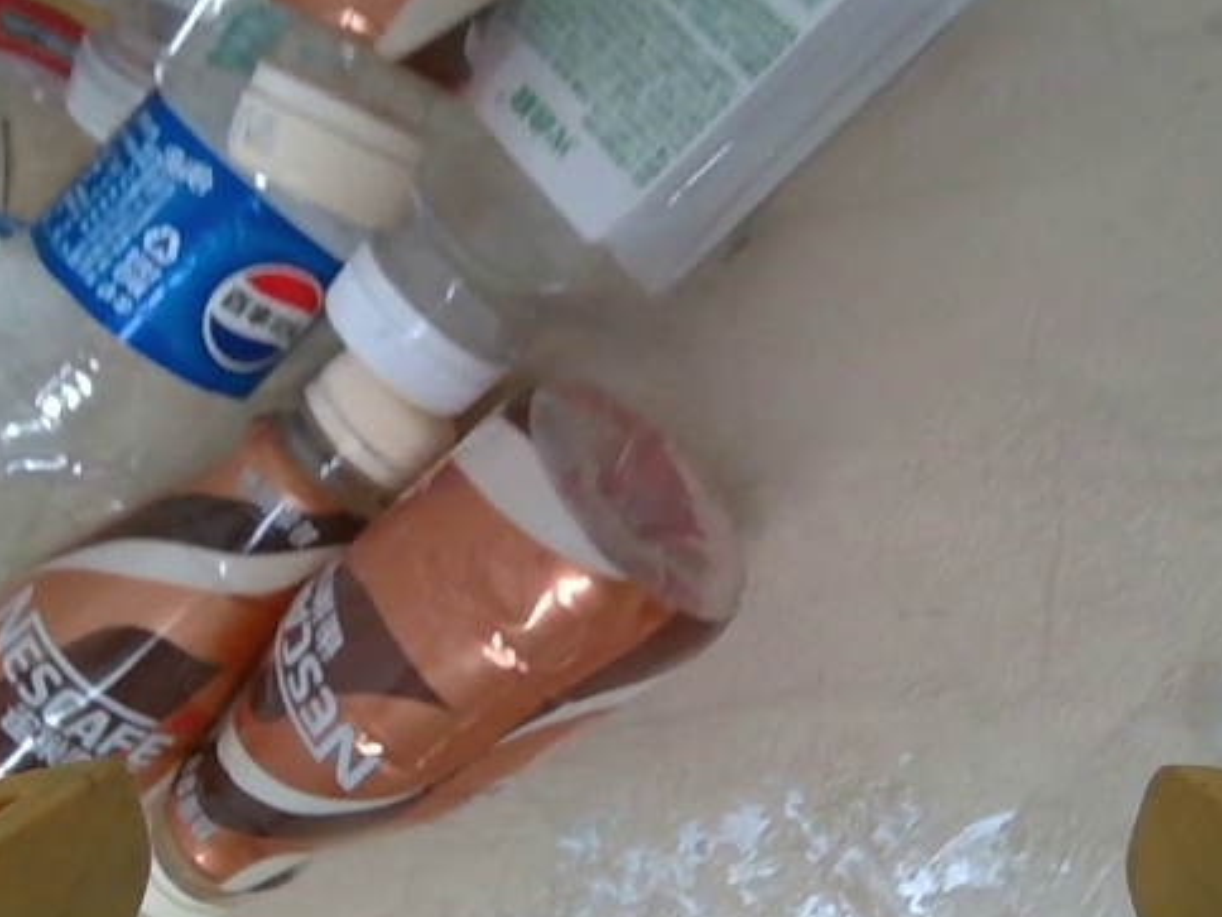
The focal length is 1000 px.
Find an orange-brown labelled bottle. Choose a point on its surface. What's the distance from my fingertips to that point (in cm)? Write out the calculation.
Where the fingertips would meet: at (637, 812), depth ~ 9.4 cm
Orange-brown labelled bottle: at (561, 562), depth ~ 15.9 cm
Ahead = object depth - fingertip depth = 15.9 - 9.4 = 6.5 cm
Right of the fingertips ~ -1.2 cm
Down from the fingertips ~ -1.7 cm
Distance = sqrt(ahead**2 + right**2 + down**2) = sqrt(6.5**2 + (-1.2)**2 + (-1.7)**2) = 6.8 cm
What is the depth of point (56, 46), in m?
0.241
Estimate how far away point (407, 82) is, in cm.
16.9
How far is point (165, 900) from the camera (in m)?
0.226
